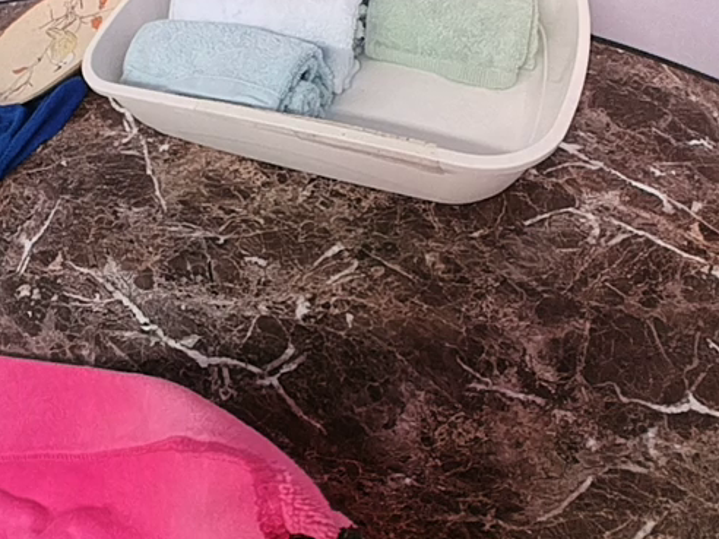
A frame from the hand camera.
Pixel (488, 92) lies at roughly 375 millimetres from the camera.
From the viewpoint of this photo, pixel (689, 533) is 236 millimetres away.
From pixel (120, 411) to pixel (689, 533) it is 365 millimetres.
Comparing how far pixel (715, 113) and pixel (617, 316) are from the camera, the nearer is pixel (617, 316).
Relative to the camera, pixel (510, 34) sits at a depth of 355 millimetres.
distance from pixel (592, 240) to pixel (617, 316) is roughly 56 millimetres
